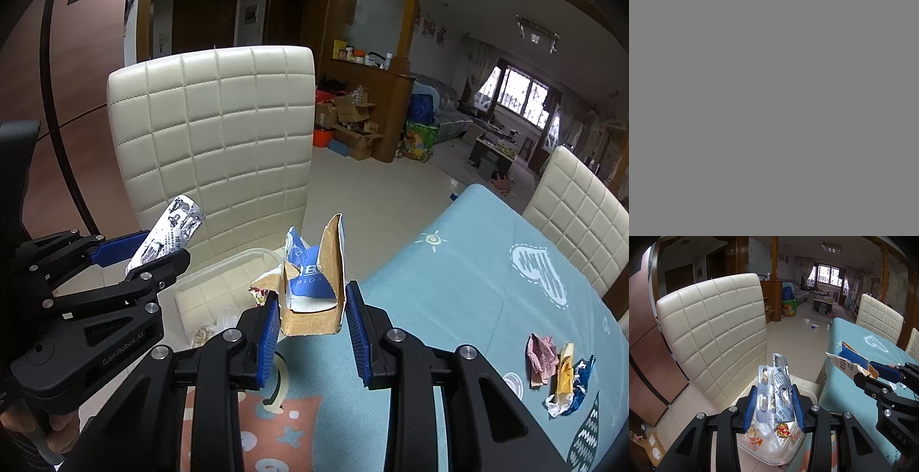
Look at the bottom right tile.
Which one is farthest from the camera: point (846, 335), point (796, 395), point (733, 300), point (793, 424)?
point (793, 424)

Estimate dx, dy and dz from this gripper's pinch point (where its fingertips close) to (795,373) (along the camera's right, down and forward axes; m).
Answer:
(0.236, 0.122, 1.082)

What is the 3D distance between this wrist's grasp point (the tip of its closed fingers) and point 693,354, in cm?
24.5

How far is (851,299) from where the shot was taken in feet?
11.729

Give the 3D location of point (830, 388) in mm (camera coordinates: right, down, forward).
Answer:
(117, 60, 204)

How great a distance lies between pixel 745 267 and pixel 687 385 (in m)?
2.435

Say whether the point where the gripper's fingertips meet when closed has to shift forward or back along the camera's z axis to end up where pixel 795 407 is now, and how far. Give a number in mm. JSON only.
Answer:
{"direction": "back", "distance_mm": 43}

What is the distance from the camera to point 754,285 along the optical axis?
0.352 meters

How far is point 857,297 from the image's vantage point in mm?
3281

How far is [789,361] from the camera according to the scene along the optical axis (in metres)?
1.353

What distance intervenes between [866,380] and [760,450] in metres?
0.404

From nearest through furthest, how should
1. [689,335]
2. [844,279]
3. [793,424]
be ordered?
[689,335] → [793,424] → [844,279]

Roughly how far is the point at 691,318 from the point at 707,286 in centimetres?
11.0

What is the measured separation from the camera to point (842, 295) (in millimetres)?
3940

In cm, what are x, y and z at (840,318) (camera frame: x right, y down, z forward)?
(35.9, -21.8, 49.8)

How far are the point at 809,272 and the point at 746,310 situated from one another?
5760 millimetres

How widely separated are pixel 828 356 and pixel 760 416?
0.124m

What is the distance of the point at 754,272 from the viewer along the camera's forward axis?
188.9 cm

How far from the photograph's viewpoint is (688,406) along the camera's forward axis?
81.5 cm

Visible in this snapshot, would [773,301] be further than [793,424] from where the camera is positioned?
Yes

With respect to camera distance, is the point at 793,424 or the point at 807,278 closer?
the point at 793,424

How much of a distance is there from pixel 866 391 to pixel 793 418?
0.268 ft

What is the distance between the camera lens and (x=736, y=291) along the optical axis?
30.6cm

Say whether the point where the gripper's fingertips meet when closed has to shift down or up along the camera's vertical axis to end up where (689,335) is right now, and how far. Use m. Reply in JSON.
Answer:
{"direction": "up", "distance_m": 0.094}

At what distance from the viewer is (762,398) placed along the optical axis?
0.101m

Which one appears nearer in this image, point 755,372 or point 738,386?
point 738,386

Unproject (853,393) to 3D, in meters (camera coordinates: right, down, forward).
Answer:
(0.165, 0.069, 0.179)
